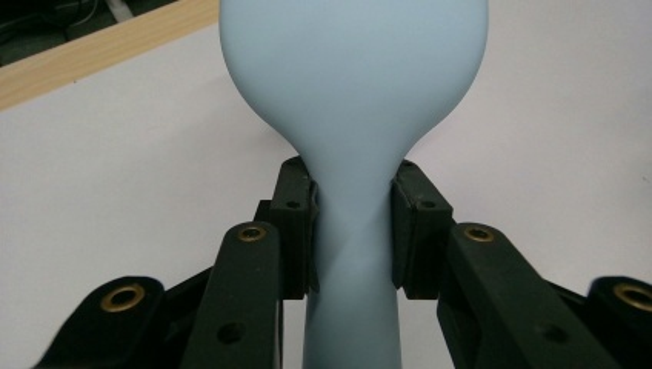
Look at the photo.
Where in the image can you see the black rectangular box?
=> The camera can't see the black rectangular box from here.
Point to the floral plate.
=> No floral plate in view, so I can't say.
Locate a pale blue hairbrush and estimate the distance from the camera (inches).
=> column 354, row 93, 2.9 inches
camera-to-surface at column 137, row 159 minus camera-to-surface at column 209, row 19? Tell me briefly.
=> Approximately -4.8 inches.
